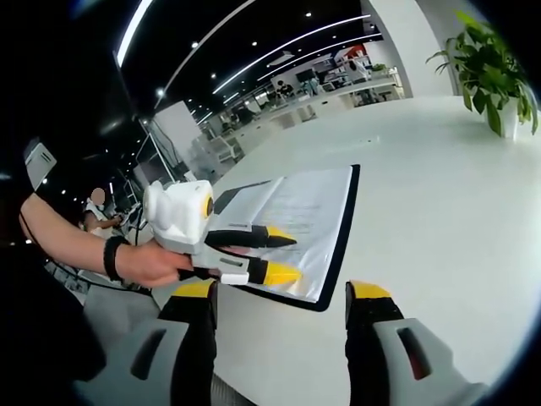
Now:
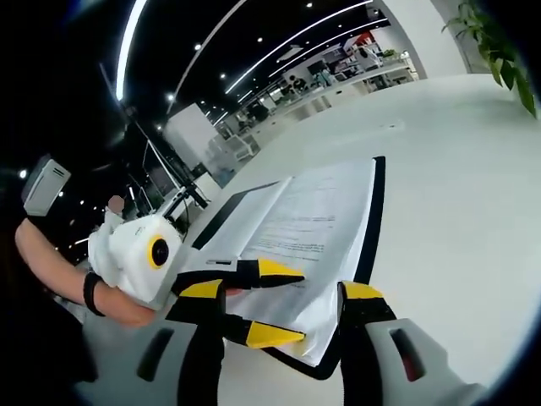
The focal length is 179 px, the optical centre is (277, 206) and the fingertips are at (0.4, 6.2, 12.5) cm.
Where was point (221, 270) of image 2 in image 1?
[240, 230]
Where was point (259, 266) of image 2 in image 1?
[267, 229]
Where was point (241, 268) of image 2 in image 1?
[254, 230]
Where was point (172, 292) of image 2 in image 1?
[205, 243]
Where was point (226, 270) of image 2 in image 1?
[244, 230]
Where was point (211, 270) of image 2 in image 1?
[233, 230]
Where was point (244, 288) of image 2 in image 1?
[254, 247]
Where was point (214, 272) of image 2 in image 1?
[234, 232]
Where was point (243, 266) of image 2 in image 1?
[256, 229]
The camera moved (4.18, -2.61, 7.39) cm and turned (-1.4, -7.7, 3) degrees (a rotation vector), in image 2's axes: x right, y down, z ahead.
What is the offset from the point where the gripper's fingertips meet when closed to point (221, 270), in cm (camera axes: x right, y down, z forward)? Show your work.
Match in image 1: (240, 230)
Lens distortion: too large to triangulate
Depth: about 16.3 cm
Right of the camera: about -5.5 cm
Down from the camera: about 6.3 cm
Offset = (right, down, depth) - fingertips = (-5.5, 6.3, 16.3) - (0.4, 6.2, 12.5) = (-5.9, 0.1, 3.8) cm
Would the fingertips close on that exact spot? no
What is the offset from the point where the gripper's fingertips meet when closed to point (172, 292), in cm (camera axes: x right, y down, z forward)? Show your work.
Match in image 1: (205, 243)
Lens distortion: too large to triangulate
Depth: about 13.2 cm
Right of the camera: about -9.7 cm
Down from the camera: about 8.0 cm
Offset = (right, down, depth) - fingertips = (-9.7, 8.0, 13.2) - (0.4, 6.2, 12.5) = (-10.1, 1.8, 0.7) cm
Would the fingertips close on that exact spot? no
